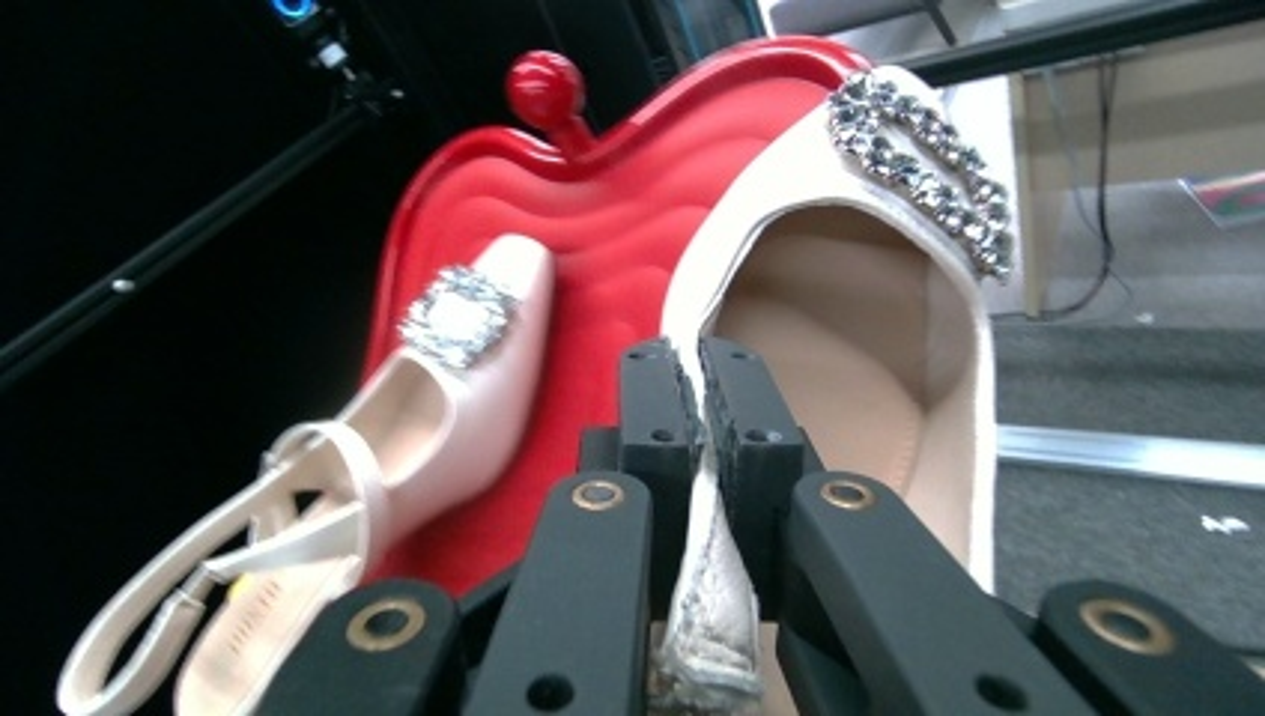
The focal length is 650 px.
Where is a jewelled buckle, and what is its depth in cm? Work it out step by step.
Location: (454, 323)
Endpoints: (436, 357), (480, 275)
Span in pixels = √((480 − 436)² + (357 − 275)²) = 93 px
Real span ≈ 3.8 cm
Distance from the camera = focal length × real span ÷ span in pixels = 650 × 3.8 ÷ 93 = 26.6 cm
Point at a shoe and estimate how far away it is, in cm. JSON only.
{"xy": [446, 398], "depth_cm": 25.2}
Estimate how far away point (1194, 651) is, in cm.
5.2
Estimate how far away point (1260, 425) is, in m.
1.119
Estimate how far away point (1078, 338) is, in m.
1.406
